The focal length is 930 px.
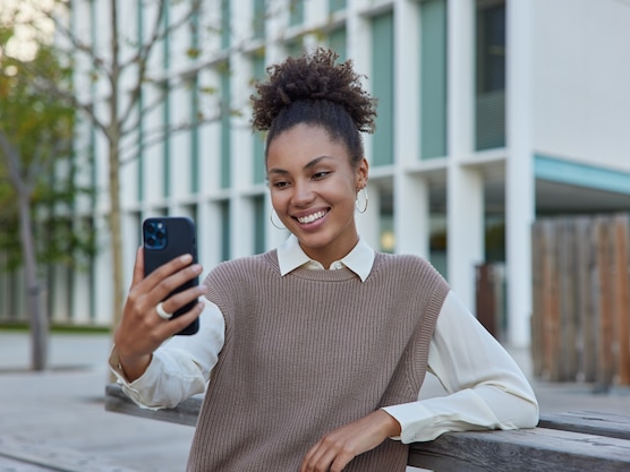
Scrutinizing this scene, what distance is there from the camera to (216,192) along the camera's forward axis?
28085 millimetres

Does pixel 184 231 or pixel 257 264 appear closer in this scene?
pixel 184 231

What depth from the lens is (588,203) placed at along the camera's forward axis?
27.2m

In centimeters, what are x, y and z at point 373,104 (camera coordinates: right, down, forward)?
(17, -38, 269)

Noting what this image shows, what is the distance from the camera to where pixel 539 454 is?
2.15 metres

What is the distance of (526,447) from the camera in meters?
2.18

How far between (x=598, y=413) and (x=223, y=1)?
1158 centimetres

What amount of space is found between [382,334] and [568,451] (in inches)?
23.1

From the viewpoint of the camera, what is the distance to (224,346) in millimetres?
2467

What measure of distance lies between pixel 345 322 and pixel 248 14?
2536 cm

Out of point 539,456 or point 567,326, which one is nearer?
point 539,456

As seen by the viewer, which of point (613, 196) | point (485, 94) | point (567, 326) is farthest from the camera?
point (613, 196)

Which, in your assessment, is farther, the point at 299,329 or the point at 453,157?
the point at 453,157

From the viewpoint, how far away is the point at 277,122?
8.29 feet

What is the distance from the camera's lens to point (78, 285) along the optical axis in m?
35.5

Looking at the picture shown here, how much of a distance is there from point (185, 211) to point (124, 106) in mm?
5763

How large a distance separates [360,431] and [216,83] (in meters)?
25.4

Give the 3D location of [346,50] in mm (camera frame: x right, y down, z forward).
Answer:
(739, -4411, 22132)

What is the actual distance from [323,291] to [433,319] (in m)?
0.30

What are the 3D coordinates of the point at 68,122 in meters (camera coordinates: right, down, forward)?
(-5.29, -2.43, 19.96)

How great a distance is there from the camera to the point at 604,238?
33.7ft

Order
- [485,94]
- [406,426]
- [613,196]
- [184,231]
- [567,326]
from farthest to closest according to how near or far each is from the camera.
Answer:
[613,196] > [485,94] > [567,326] > [406,426] > [184,231]

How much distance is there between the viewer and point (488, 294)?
59.0ft
